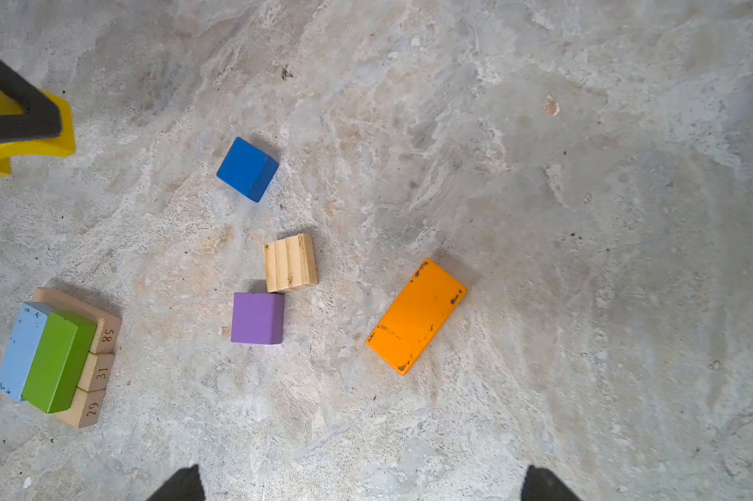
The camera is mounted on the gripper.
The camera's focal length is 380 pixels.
If a robot used the blue cube at pixel (247, 168)'s position as its estimate of where the green bar at pixel (59, 362) is, which way would that estimate be off in the image, left or right? Right
Turn the picture upside down. Is the green bar at pixel (59, 362) now to the right or left of the orange bar at pixel (416, 314)? Right
In a Cartesian frame with y pointing up over the image, would subtracting the y of the light-blue bar at pixel (23, 349) from the y of the tan block at pixel (290, 262) give a negative or positive number? Positive
Putting the orange bar at pixel (416, 314) into the spot the tan block at pixel (290, 262) currently occupies means moving it which way in the image, left or right? Left
Reading the image from its right edge, does the tan block at pixel (290, 262) come later than the light-blue bar at pixel (23, 349)? No
A horizontal line sweeps down the photo from the top edge. Which of the purple cube at pixel (257, 317) or the blue cube at pixel (247, 168) does it touch first? The blue cube
